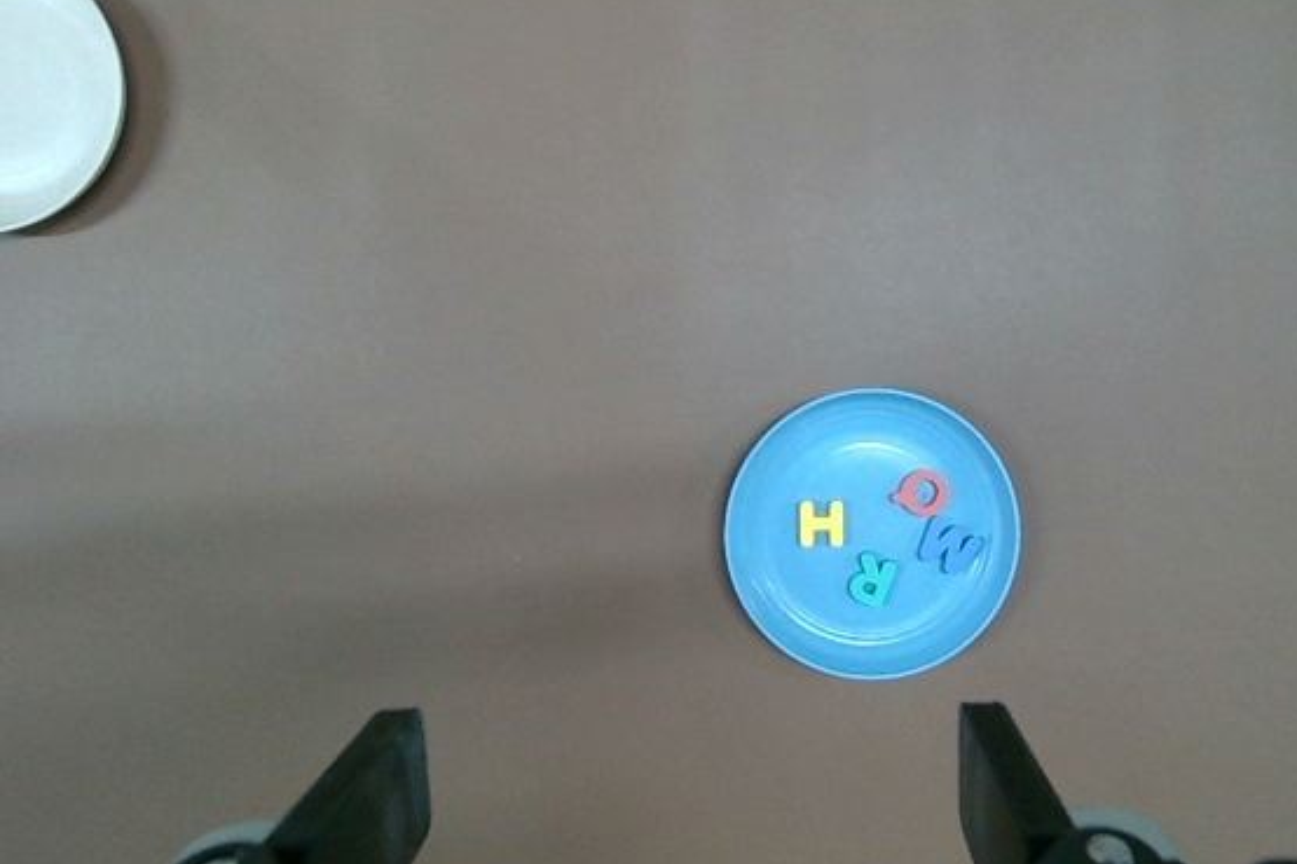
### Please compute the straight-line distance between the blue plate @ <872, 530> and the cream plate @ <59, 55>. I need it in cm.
Approximately 64.4 centimetres.

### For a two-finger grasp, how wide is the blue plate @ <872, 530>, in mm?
Approximately 196 millimetres.

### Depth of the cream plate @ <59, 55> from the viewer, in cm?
Approximately 61.4 centimetres.

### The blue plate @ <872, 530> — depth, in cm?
Approximately 62.3 centimetres.

